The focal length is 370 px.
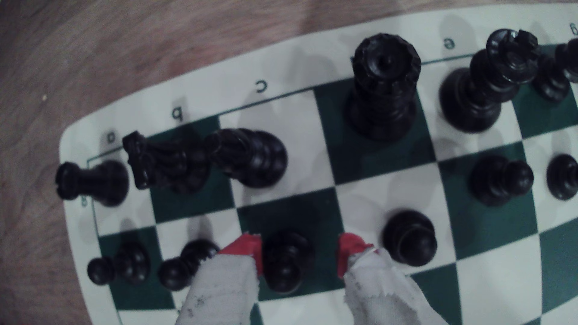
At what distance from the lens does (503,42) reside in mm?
73

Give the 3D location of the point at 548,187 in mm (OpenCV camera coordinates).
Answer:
(96, 7, 115)

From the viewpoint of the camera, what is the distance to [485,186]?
114 mm

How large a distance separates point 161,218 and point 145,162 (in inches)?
1.67

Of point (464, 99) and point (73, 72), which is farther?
point (73, 72)

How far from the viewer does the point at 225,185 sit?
138mm

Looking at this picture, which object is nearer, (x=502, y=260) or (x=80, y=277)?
(x=502, y=260)

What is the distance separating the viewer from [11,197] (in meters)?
0.167

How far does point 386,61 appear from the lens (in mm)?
80

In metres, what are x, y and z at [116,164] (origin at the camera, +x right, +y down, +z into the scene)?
(-0.083, -0.003, 0.145)

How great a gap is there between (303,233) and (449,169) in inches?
2.27

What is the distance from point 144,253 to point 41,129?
0.353 feet

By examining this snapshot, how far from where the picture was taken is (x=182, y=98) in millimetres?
145

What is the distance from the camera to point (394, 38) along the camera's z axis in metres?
0.081

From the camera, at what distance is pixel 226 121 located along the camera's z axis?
14.1 centimetres

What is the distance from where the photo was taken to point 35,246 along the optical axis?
0.522ft

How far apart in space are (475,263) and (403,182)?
4.2cm

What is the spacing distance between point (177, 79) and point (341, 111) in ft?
0.233

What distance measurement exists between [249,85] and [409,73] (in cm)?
7.6

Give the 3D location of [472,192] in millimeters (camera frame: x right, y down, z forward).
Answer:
(61, 8, 122)

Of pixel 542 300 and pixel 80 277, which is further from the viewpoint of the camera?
pixel 80 277
